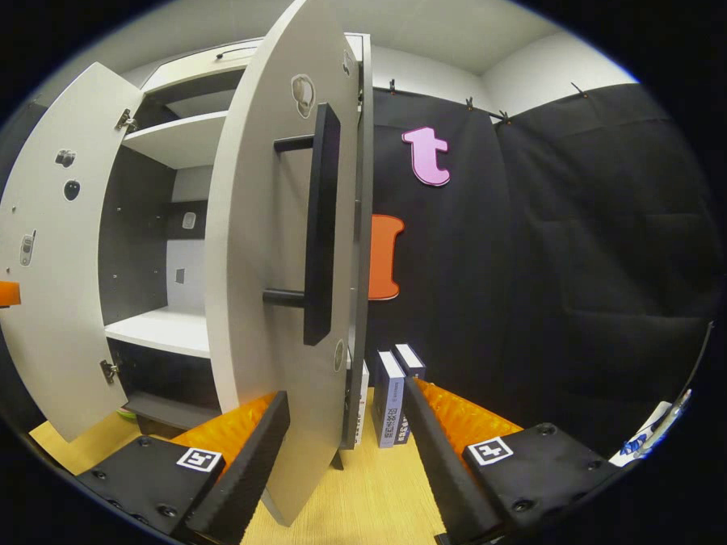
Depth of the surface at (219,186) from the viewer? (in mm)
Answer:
approximately 109 millimeters
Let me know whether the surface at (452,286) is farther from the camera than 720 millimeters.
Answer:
yep
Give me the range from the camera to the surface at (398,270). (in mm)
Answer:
approximately 906 millimeters
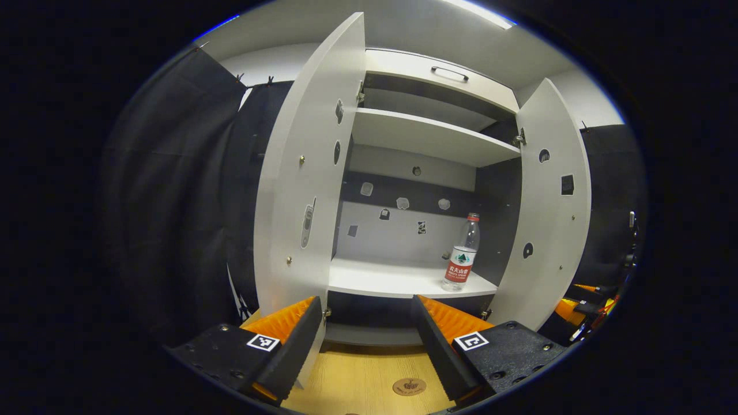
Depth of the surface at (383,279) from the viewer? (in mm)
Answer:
approximately 450 millimeters
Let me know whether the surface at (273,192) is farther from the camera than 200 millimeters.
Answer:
nope
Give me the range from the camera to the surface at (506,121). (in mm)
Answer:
approximately 415 millimeters
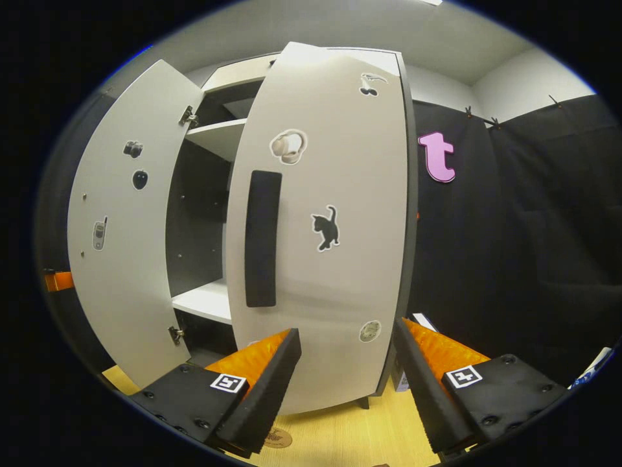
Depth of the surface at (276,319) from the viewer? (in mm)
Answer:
approximately 291 millimeters
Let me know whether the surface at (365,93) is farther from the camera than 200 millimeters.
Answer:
yep
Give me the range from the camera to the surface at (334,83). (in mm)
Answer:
approximately 287 millimeters
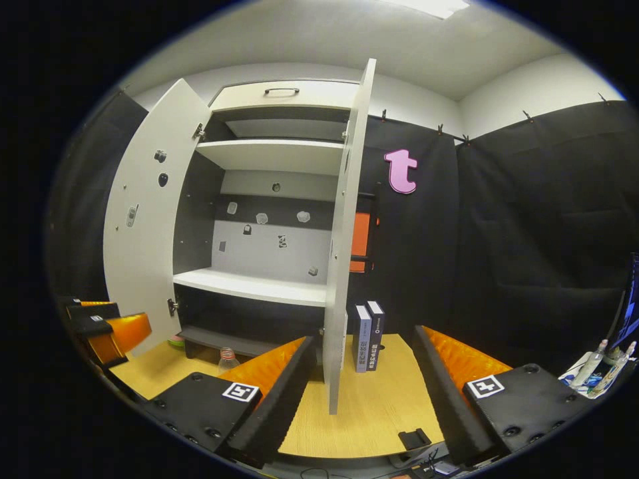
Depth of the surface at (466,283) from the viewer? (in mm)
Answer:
approximately 941 millimeters
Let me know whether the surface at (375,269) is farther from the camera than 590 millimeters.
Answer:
yep
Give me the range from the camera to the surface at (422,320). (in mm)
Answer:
approximately 1019 millimeters
